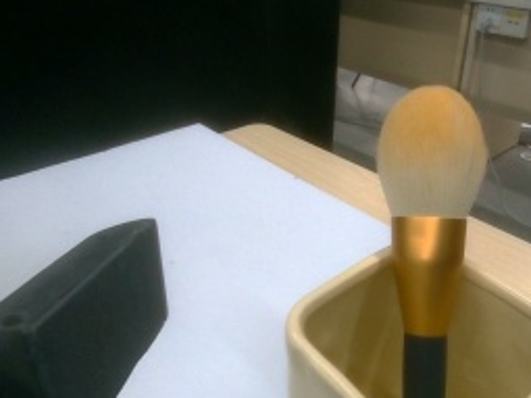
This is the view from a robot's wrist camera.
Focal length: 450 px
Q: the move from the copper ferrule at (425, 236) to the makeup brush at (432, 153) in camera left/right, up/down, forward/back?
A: 2 millimeters right, 31 millimeters up, 4 millimeters back
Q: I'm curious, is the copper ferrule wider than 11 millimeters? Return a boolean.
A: true
